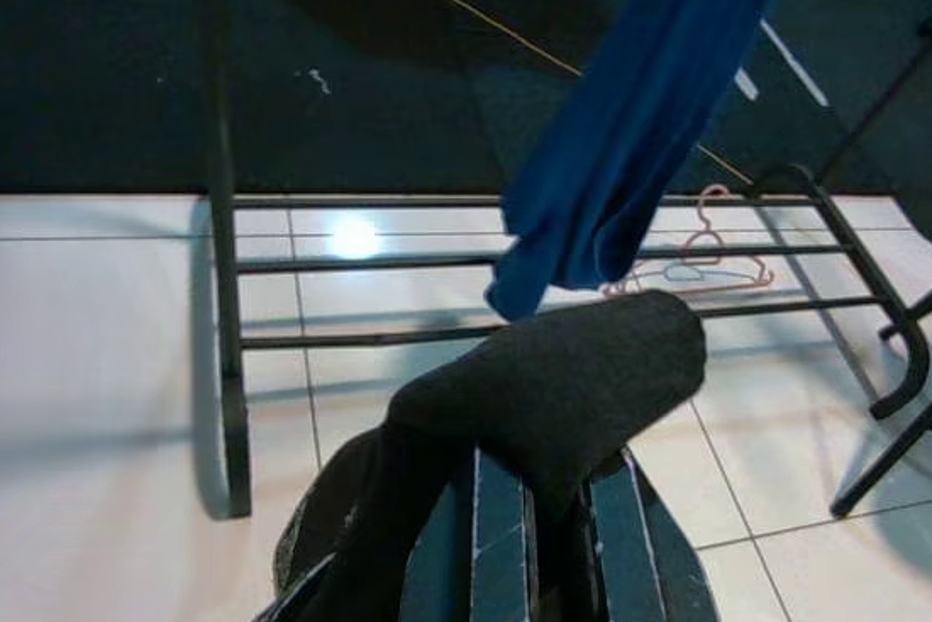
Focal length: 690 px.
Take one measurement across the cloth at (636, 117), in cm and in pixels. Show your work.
True size: about 11.4 cm
Edges: (579, 86), (692, 147)
Size in the image = sqrt((692 - 579)^2 + (147 - 86)^2) = 128 px
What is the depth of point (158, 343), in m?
0.871
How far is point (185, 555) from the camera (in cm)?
74.1
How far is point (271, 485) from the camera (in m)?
0.803
